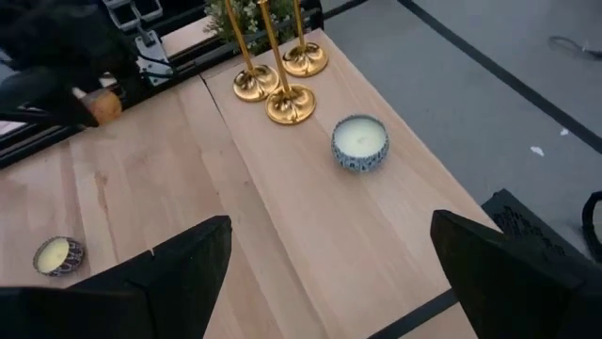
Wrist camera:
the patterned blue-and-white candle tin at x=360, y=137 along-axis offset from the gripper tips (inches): 9.0
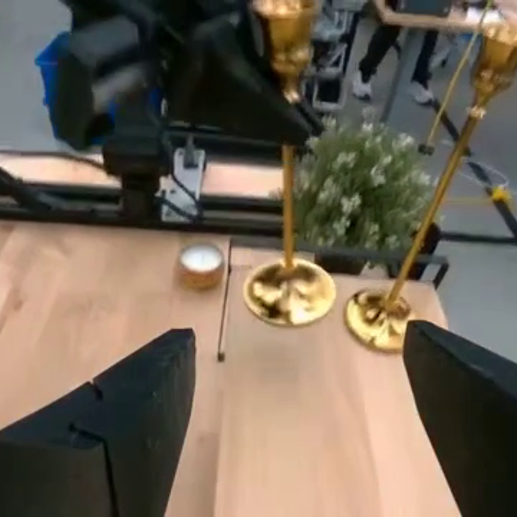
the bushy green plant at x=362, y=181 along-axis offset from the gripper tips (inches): 15.8
